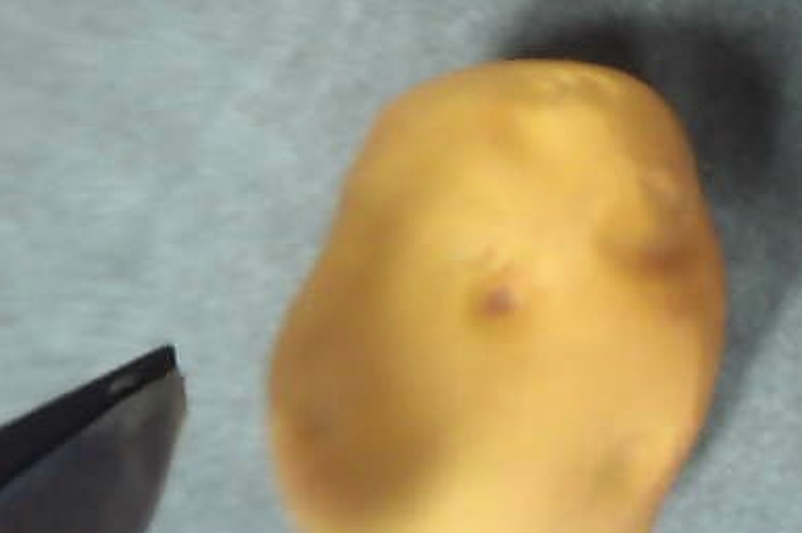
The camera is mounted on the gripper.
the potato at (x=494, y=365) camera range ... 5 inches
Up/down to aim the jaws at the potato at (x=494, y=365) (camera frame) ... up
